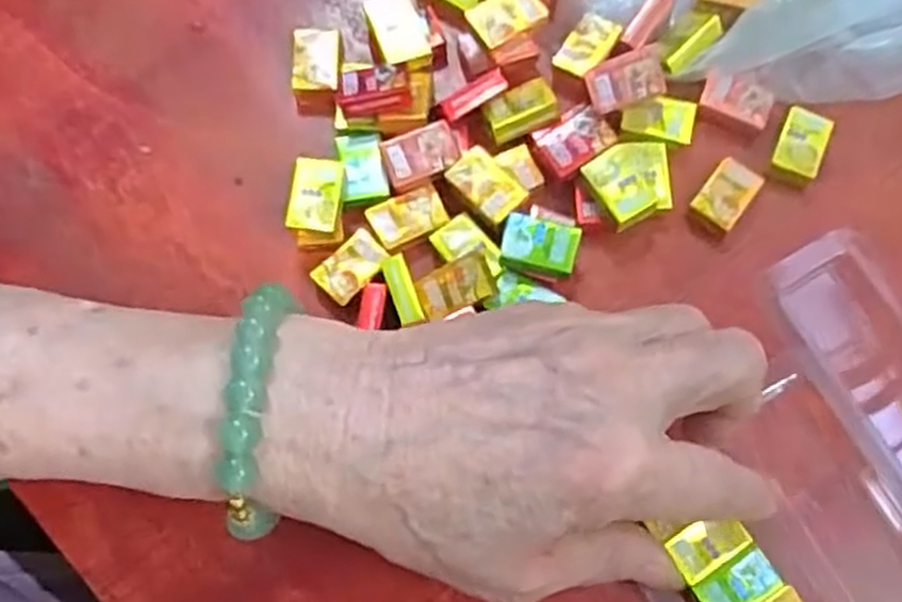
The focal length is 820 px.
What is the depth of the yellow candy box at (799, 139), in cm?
29.5
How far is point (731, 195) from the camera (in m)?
0.288
